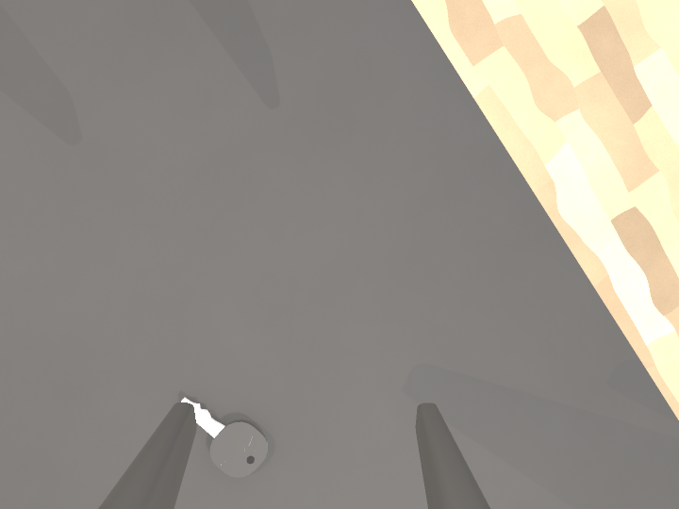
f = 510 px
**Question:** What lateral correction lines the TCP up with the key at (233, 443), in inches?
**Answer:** Maybe 1.5 in left.

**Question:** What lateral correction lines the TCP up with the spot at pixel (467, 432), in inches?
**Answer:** Maybe 3.0 in right.

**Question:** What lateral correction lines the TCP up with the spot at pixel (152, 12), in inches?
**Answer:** Maybe 2.9 in left.

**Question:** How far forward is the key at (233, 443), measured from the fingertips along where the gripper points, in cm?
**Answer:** 5.0 cm along the approach axis.

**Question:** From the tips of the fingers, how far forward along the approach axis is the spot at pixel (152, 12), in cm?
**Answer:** Approximately 12.3 cm.

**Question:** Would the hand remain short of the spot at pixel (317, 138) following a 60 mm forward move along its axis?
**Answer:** Yes

